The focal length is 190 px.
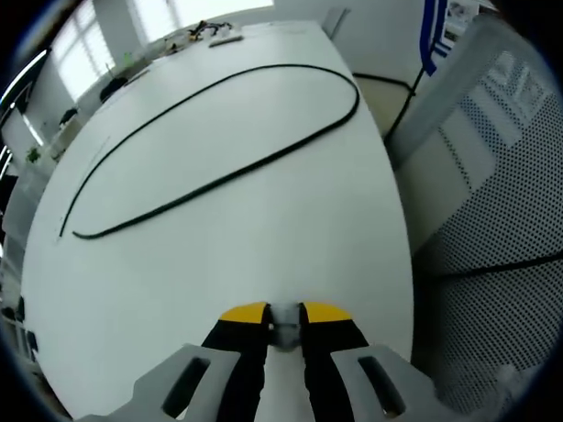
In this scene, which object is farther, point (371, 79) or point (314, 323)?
point (371, 79)

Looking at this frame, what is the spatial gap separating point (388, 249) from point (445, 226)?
0.068m

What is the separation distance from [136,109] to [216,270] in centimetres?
50.7

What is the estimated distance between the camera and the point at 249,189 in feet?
0.584

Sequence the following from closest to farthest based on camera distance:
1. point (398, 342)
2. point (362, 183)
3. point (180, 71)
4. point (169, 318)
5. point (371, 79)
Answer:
point (398, 342), point (169, 318), point (362, 183), point (180, 71), point (371, 79)

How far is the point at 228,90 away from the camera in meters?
0.295

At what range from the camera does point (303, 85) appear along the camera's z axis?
276mm

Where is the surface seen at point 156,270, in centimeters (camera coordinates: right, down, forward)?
(-11.6, 5.4, 14.7)

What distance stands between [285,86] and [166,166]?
0.737ft

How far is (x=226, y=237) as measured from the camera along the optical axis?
15.7cm

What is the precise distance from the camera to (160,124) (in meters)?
0.273

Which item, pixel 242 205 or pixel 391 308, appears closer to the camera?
pixel 391 308

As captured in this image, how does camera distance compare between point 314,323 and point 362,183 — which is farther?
point 362,183

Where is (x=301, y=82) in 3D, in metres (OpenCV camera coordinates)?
(0.034, -0.225, 0.284)

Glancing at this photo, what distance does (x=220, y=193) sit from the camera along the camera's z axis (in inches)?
7.08

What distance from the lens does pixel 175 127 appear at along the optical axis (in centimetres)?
25.7

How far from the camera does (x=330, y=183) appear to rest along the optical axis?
0.173 meters

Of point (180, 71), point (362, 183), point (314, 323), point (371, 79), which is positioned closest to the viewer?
point (314, 323)

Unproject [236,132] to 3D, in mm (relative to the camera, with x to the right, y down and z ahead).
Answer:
(-57, -98, 224)

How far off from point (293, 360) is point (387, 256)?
0.106m

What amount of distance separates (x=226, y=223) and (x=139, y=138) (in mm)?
270

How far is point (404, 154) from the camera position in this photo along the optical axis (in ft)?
0.628

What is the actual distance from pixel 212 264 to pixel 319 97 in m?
0.262
